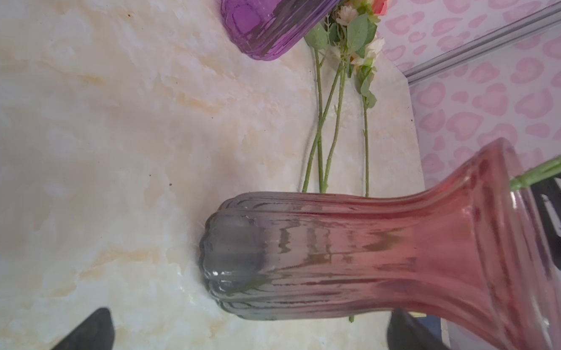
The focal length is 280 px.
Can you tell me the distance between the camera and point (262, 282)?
0.674 feet

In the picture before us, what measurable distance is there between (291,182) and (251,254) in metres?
0.168

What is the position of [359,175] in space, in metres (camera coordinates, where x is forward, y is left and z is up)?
(0.513, -0.133, 0.000)

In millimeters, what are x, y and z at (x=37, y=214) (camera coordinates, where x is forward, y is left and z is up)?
(167, 158, -24)

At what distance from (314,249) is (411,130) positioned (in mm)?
685

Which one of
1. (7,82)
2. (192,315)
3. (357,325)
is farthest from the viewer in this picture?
(357,325)

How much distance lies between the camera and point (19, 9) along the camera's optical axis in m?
0.177

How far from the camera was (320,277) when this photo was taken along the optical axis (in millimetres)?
182

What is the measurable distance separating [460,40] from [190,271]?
2.778 ft

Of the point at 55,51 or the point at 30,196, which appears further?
the point at 55,51

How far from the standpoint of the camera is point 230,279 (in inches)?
8.72

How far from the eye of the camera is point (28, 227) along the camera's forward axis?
6.40 inches

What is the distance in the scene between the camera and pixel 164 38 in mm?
264

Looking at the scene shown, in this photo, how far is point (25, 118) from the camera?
0.170 metres

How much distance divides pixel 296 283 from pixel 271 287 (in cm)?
2.2

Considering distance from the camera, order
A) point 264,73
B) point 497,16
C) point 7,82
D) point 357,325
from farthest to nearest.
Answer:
1. point 497,16
2. point 357,325
3. point 264,73
4. point 7,82

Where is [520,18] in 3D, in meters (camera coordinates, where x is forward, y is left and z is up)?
(0.714, -0.548, 0.341)

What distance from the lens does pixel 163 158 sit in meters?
0.240

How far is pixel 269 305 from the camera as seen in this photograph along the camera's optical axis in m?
0.209

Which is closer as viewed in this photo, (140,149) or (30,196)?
(30,196)

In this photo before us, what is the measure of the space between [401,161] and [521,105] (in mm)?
309

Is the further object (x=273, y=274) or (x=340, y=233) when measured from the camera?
(x=273, y=274)

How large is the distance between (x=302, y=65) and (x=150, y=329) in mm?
381
